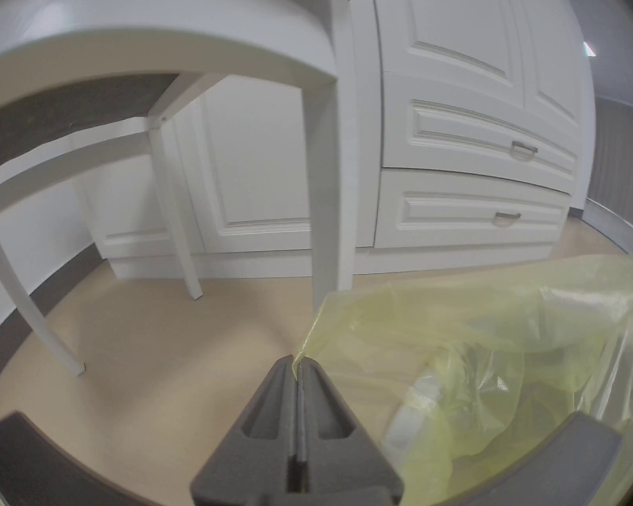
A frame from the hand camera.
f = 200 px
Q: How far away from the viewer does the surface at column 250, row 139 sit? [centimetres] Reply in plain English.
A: Roughly 34.1 centimeters from the viewpoint.
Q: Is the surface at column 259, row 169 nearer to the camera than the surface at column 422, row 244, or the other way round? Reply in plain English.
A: The surface at column 259, row 169 is in front.
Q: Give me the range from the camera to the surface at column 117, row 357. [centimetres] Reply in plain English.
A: 26.7 centimeters or so.
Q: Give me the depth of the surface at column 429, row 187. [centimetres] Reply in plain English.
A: About 40.8 centimeters.
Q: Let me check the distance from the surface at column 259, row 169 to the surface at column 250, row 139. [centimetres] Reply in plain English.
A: Close to 5.9 centimeters.
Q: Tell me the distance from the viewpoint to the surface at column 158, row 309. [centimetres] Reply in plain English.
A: About 39.6 centimeters from the camera.
